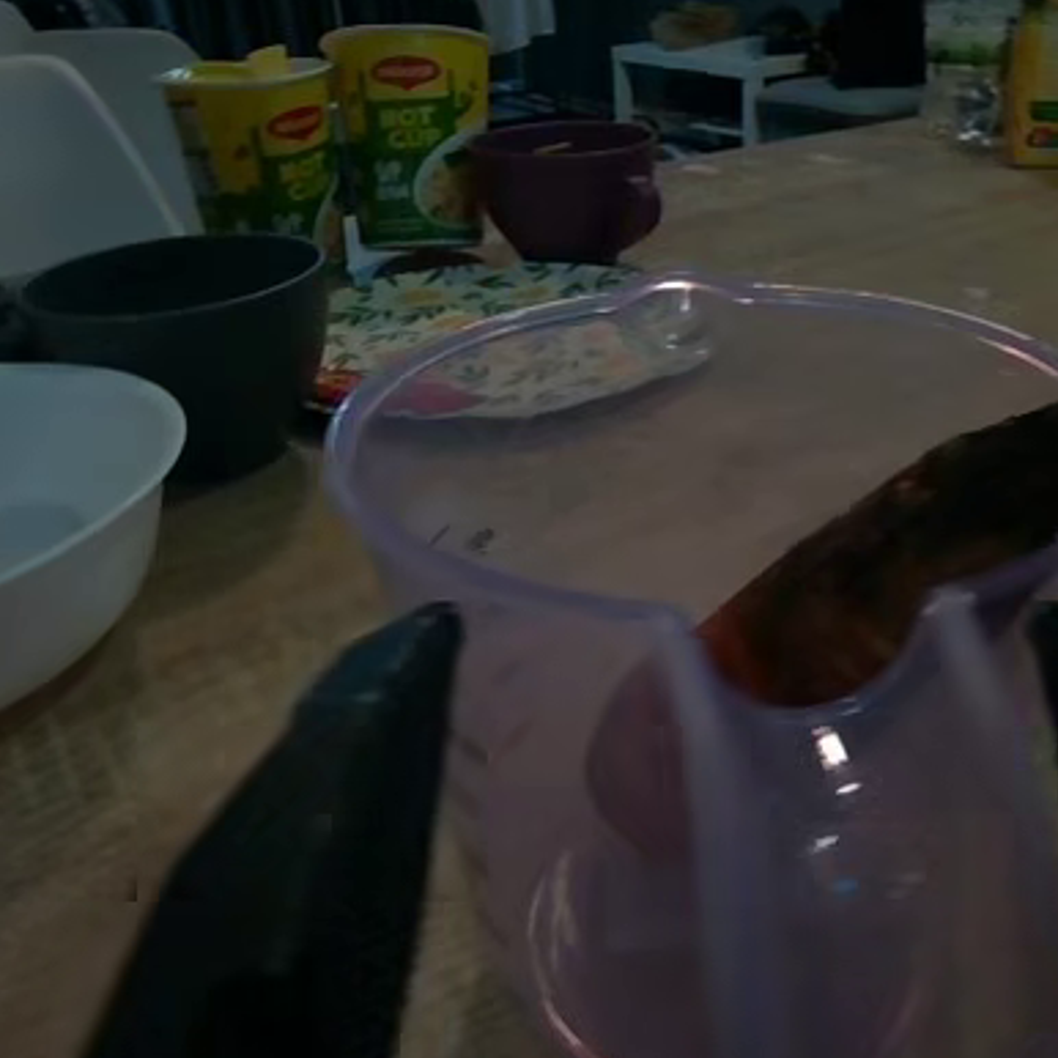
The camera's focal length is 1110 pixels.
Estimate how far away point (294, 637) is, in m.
0.280
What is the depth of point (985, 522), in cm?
10.6
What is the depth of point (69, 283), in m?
0.353
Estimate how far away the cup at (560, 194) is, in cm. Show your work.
Physical size ≈ 7.9 cm
Edges: (487, 202), (653, 184)
Size in the image = sqrt((653 - 487)^2 + (202 - 184)^2) = 167 px
Distance = focal length * physical size / size in the image = 1110 * 7.9 / 167 = 52.5 cm
